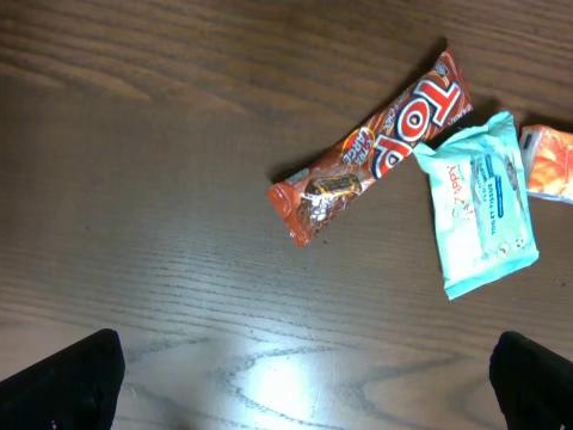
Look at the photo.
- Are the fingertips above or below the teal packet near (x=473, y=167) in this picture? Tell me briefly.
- The fingertips appear below the teal packet near (x=473, y=167) in the picture.
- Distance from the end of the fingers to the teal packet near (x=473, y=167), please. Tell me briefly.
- Around 231mm, I'd say.
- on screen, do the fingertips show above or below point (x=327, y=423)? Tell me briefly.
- The fingertips appear above point (x=327, y=423) in the photo.
